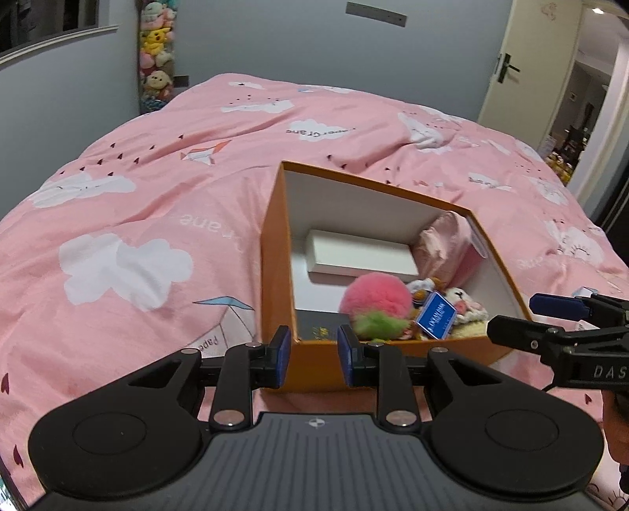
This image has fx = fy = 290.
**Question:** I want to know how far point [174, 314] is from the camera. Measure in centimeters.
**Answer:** Around 22.1 cm

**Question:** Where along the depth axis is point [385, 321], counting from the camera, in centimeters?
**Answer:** Around 28.6 cm

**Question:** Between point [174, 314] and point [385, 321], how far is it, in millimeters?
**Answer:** Around 200 mm

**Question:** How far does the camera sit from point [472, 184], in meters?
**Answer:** Around 0.690 m

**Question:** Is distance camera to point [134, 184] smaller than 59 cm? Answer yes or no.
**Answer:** Yes

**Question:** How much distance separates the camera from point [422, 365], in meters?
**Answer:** Around 0.093 m

